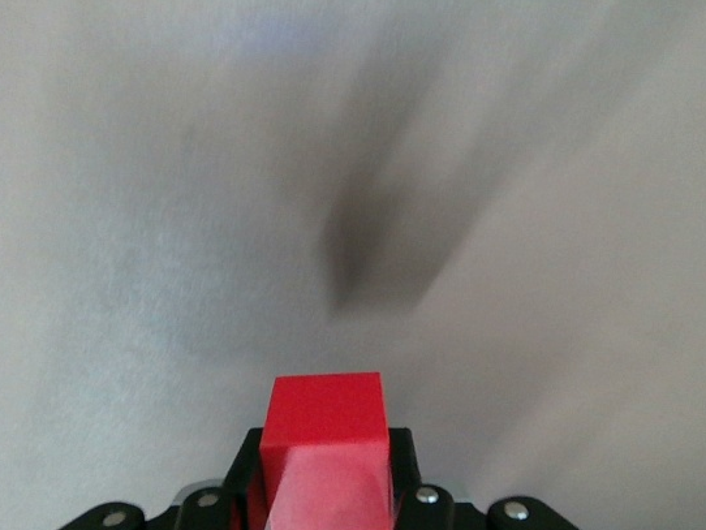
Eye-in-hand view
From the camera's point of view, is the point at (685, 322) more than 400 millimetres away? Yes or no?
No
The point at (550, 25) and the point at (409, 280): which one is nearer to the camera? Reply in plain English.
I'd say the point at (550, 25).
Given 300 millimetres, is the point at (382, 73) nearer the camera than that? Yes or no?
Yes
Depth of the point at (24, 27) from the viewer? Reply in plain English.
153 millimetres from the camera.
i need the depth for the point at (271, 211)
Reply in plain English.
187 millimetres, roughly.
